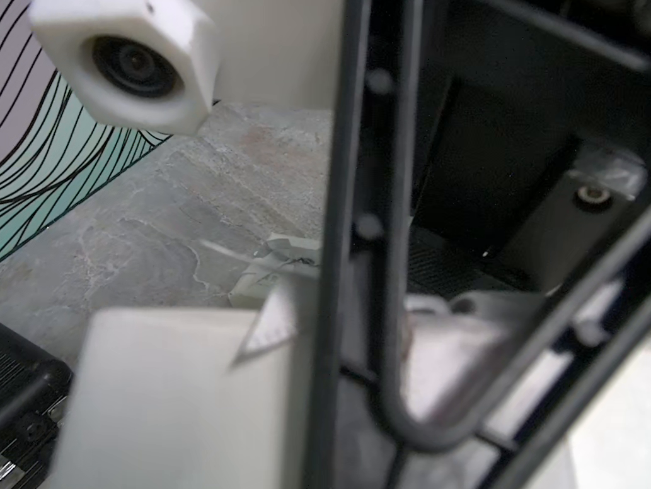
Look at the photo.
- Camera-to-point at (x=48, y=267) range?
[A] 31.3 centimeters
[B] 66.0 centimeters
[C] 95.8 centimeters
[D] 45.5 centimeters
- [D]
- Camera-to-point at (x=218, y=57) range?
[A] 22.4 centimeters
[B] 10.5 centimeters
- [B]
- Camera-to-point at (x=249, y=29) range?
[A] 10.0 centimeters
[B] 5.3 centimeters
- [A]
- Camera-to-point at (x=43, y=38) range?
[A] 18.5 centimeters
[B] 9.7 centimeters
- [B]
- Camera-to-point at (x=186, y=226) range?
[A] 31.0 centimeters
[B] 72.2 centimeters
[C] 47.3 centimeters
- [C]
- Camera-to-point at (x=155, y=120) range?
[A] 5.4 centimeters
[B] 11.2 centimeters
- [B]
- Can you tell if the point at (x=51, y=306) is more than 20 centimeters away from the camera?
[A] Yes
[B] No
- [A]
